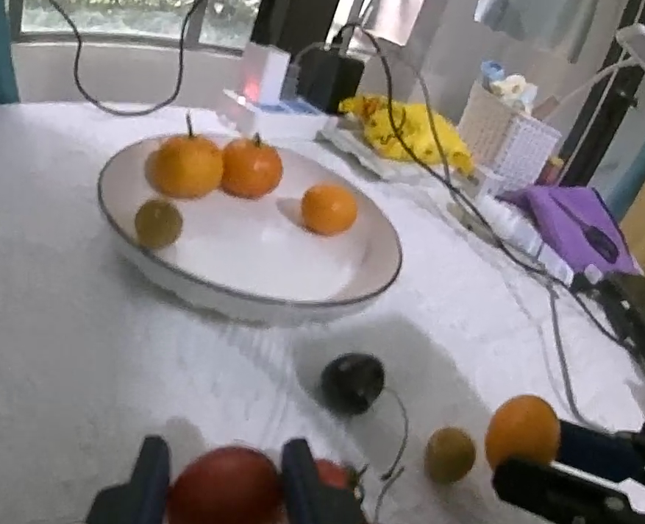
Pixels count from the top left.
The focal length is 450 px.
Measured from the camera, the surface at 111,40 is 5.1 ft away.
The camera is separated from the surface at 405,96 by 7.2 ft.
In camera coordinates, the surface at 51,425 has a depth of 0.4 ft.
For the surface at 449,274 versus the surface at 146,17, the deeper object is the surface at 146,17.
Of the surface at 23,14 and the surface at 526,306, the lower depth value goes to the surface at 526,306.
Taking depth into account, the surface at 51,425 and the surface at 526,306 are 1.1 ft apart.
